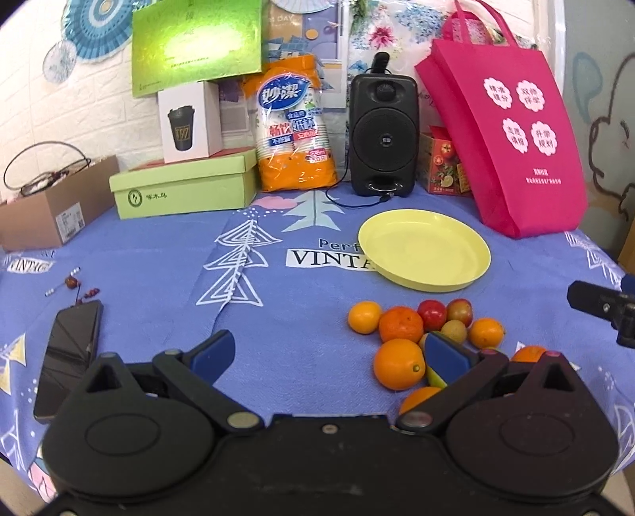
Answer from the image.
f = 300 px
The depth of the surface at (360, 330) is 0.270m.
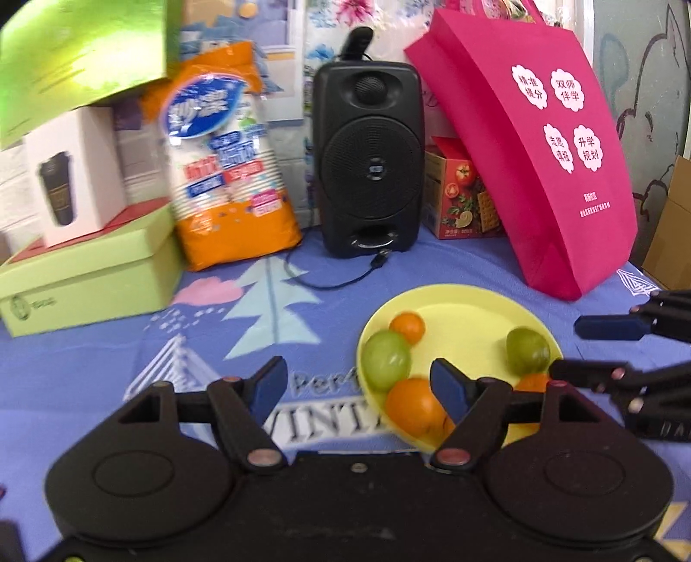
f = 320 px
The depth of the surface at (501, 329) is 0.295m.
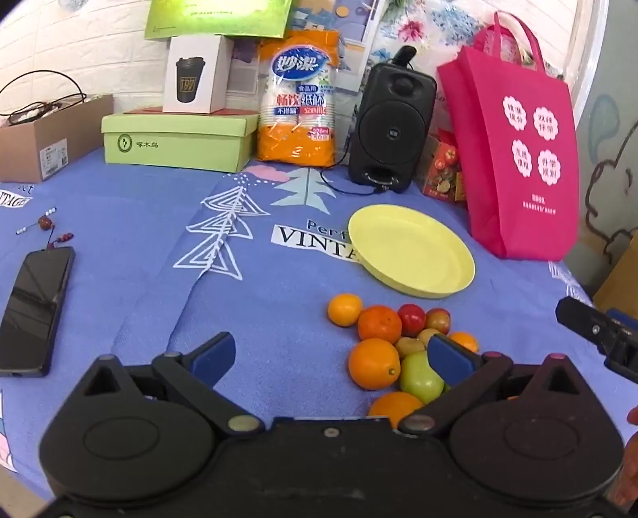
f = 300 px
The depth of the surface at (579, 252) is 0.780m.
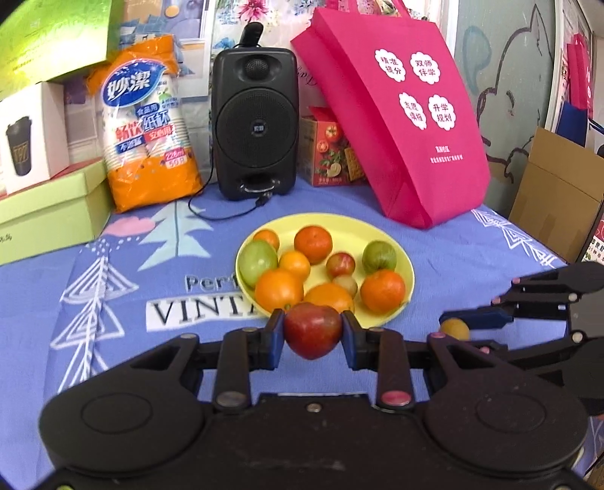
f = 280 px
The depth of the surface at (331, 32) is 0.348m.
